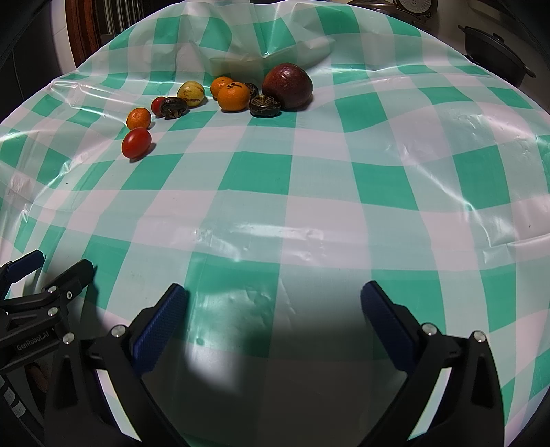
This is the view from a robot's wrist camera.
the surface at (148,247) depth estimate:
131 mm
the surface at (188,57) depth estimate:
250 mm
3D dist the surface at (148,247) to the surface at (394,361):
160 mm
